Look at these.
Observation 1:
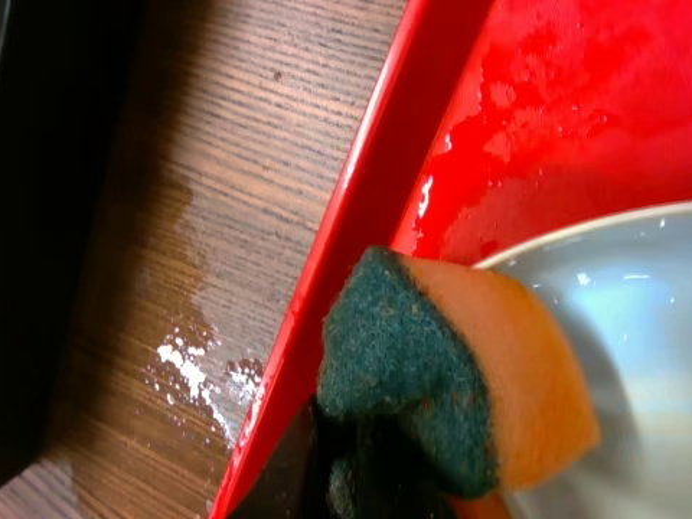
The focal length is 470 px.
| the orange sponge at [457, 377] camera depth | 3 inches. |
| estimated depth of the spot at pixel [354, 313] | 3 inches. |
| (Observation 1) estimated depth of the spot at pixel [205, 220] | 6 inches. |
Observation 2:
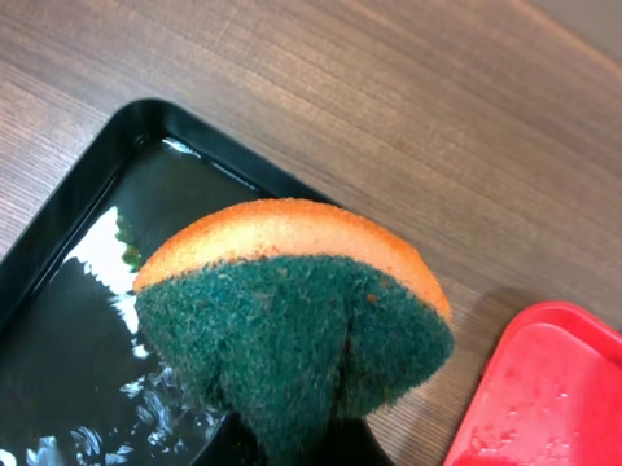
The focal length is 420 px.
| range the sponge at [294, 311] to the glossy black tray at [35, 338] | 9 inches. |
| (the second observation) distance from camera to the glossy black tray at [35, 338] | 9 inches. |
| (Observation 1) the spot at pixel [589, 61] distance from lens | 4 inches. |
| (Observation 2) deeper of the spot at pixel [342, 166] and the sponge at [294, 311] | The spot at pixel [342, 166]. |
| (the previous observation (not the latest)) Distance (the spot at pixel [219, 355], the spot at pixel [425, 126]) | 4 inches. |
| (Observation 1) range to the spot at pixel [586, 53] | 4 inches. |
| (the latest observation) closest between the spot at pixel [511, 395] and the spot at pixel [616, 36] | The spot at pixel [511, 395]. |
